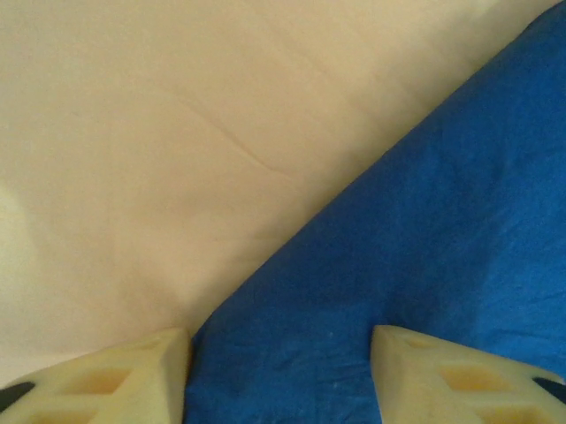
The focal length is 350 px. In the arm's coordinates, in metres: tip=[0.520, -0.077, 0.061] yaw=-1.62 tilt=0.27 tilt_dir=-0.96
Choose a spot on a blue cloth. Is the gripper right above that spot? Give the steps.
Blue cloth: pixel (443, 243)
Spot straight below the gripper: (279, 341)
Error right in the picture: about 0.047 m
Error up in the picture: about 0.023 m
Picture right, in the arm's axes = (cos(yaw), sin(yaw)) = (cos(-1.62), sin(-1.62)) = (-0.049, -0.999)
Picture up, in the arm's axes = (-sin(yaw), cos(yaw)) = (0.999, -0.049)
Move = error right * picture right + error up * picture up = 0.047 * (-0.049, -0.999) + 0.023 * (0.999, -0.049) = (0.021, -0.048) m
Target = tip + move = (0.520, -0.077) + (0.021, -0.048) = (0.541, -0.125) m
Length of the move = sqrt(0.021^2 + (-0.048)^2) = 0.052 m
Lined up (within 0.02 m)? 0.052 >= 0.02, so no
